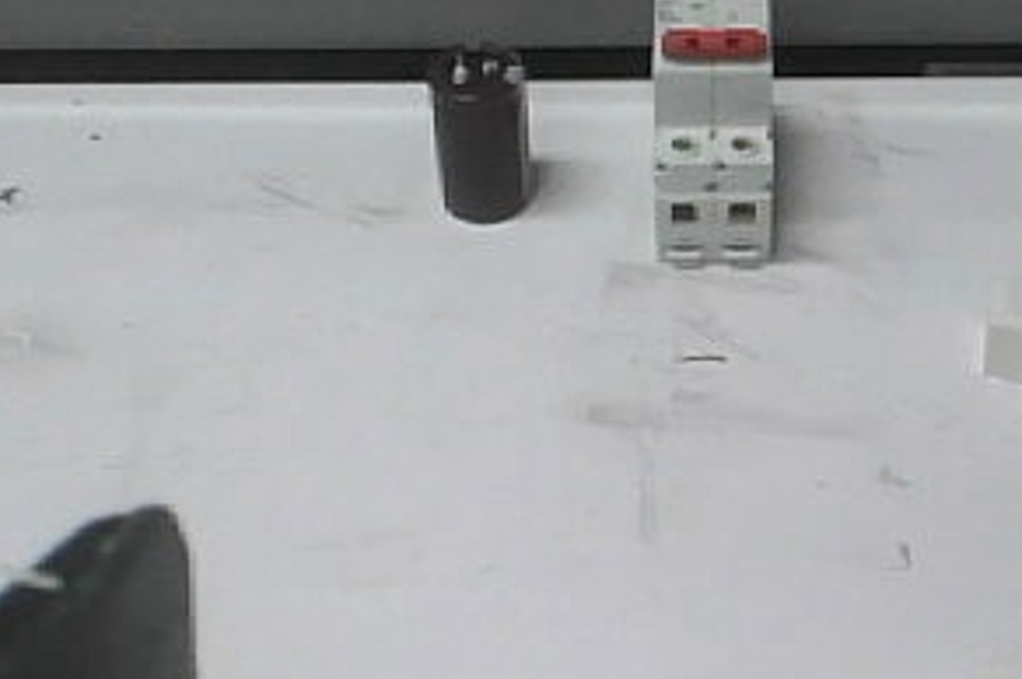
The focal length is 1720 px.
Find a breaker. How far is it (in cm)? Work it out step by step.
Location: (708, 29)
Opposite edges: (657, 125), (772, 122)
Span in pixels = sqrt((772 - 657)**2 + (125 - 122)**2) = 115 px
Physical span ~ 3.4 cm
Depth = focal length * physical span / span in pixels = 1720 * 3.4 / 115 = 50.9 cm
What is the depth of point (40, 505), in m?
0.46
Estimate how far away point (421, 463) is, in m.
0.47
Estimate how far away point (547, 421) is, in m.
0.48
